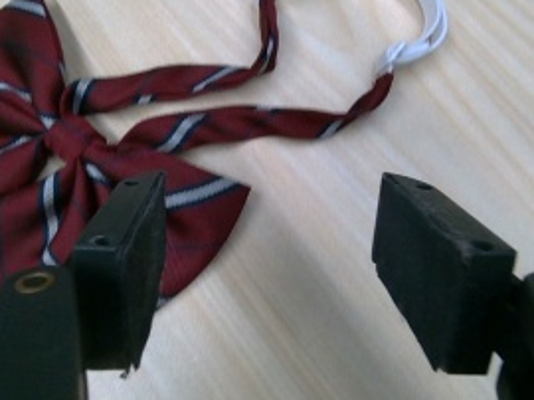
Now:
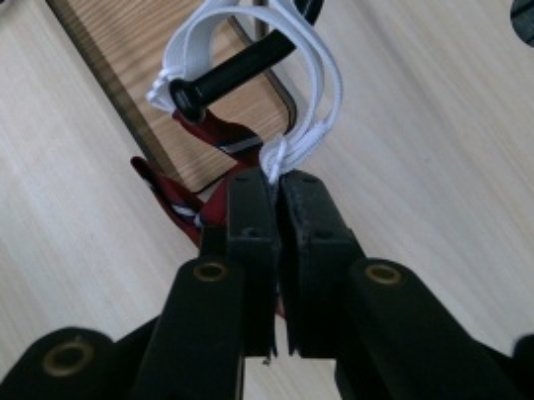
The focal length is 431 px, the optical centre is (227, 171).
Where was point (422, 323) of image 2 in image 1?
on the gripper
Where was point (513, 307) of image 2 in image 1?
out of view
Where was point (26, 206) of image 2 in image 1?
out of view
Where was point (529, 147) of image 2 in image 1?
out of view
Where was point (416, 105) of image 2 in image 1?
out of view
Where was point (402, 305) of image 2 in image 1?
on the gripper
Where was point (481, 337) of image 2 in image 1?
out of view
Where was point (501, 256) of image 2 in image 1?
out of view
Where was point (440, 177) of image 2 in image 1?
out of view
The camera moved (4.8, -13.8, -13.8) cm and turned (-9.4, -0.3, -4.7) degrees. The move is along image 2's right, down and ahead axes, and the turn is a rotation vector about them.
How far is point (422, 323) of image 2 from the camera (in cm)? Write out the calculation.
In image 1: it moves with the camera, so can't triangulate
Depth by eye ≈ 5.9 cm
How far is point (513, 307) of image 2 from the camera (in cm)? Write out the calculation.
In image 1: out of view, so can't triangulate
Depth by eye ≈ 28.8 cm
